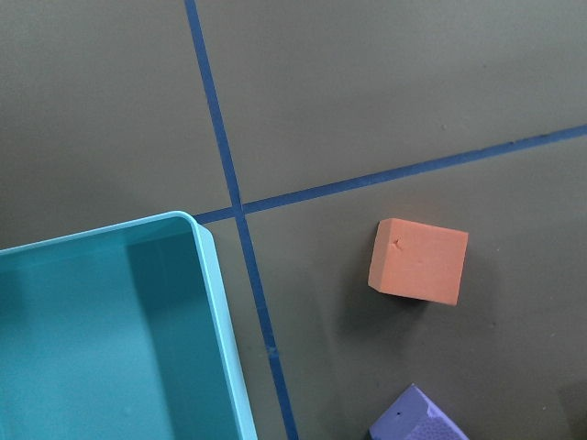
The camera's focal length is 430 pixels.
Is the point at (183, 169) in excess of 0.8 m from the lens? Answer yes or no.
no
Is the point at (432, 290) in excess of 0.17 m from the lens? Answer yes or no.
yes
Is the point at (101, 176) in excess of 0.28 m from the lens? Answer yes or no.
yes
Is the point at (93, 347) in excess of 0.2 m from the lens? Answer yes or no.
yes
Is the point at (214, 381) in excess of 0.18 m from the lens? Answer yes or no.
yes
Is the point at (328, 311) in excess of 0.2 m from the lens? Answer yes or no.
yes
